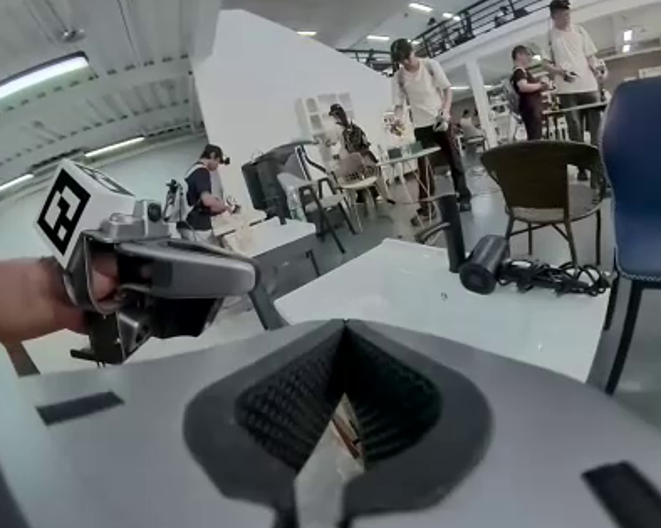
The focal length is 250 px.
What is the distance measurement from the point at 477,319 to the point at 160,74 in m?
3.859

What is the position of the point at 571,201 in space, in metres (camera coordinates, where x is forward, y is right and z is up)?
(0.672, 0.873, 0.173)

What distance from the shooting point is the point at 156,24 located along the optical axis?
4.930 ft

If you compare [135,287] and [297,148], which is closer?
[135,287]

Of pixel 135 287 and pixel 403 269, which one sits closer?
pixel 135 287

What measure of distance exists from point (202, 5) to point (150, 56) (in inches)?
53.09

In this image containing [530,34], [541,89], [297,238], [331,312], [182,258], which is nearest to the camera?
[182,258]

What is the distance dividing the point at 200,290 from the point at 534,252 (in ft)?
5.569

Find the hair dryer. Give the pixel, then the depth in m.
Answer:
[487, 265], 0.404 m

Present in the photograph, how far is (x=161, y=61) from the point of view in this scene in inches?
85.63

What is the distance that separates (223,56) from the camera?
236.9cm

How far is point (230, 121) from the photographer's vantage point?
8.680ft

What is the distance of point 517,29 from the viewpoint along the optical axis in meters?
2.854

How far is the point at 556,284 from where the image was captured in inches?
13.10

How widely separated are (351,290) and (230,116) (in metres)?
2.985

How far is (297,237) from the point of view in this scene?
1.260 metres

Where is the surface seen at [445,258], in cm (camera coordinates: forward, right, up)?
(58.7, 27.9, 0.4)

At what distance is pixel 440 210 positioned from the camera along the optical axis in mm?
485
